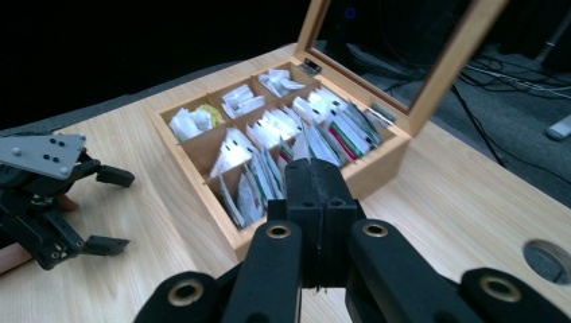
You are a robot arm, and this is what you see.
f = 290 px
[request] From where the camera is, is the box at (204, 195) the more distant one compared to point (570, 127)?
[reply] No
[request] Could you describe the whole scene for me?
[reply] An open wooden box with divided compartments sits on a light wood surface, filled with small packets and sachets. Black gripper fingers reach in from the bottom of the view, and another dark mechanical gripper is visible at the left. Behind the table there is a dark background and a grey floor with some cables.
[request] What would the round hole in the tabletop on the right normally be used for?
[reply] Passing cables through the desk.
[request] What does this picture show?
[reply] A robot gripper is in front of an open, compartmented wooden box of small packets on a light wood tabletop.
